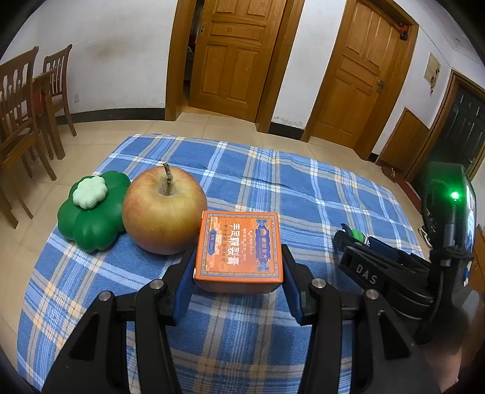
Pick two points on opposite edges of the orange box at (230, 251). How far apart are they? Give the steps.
True span: about 4.6 cm
Edge pixels: (197, 251), (281, 253)
Apparent span = sqrt((281 - 197)^2 + (253 - 251)^2) = 84 px
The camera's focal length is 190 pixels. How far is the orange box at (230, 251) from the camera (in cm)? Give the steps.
Distance = focal length * true span / apparent span = 190 * 4.6 / 84 = 10.4 cm
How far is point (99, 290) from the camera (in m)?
0.106
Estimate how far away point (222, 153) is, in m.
0.264
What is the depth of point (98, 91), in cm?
119.7
